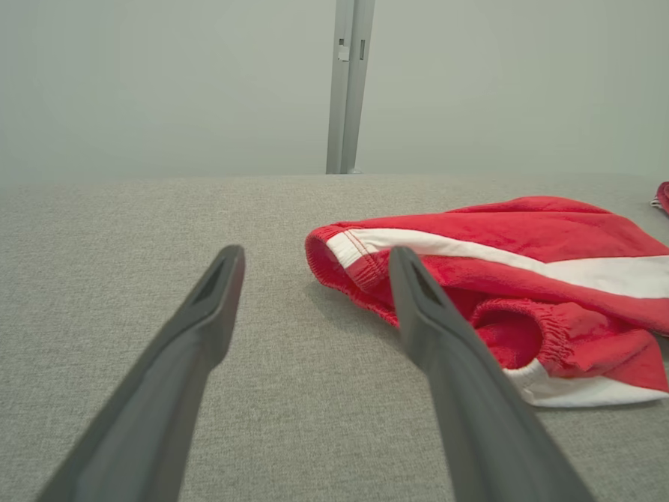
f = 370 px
[INFO] farther from camera (the spot at column 138, row 106 vs the spot at column 414, row 427): The spot at column 138, row 106.
[INFO] direct distance the spot at column 414, row 427–the spot at column 125, row 403: 17.8 cm.
[INFO] depth to the spot at column 125, row 403: 5.9 cm.
[INFO] estimated depth of the spot at column 577, row 46: 75.4 cm.
